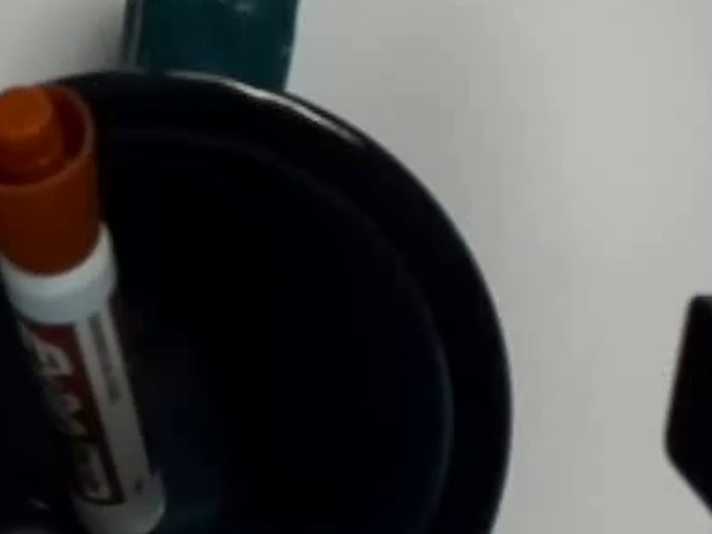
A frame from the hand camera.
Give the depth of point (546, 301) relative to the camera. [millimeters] About 303 millimeters
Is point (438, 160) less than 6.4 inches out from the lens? No
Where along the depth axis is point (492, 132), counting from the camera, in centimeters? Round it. About 30 centimeters
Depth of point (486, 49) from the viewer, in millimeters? About 296 millimeters
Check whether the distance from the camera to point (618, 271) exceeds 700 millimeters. No
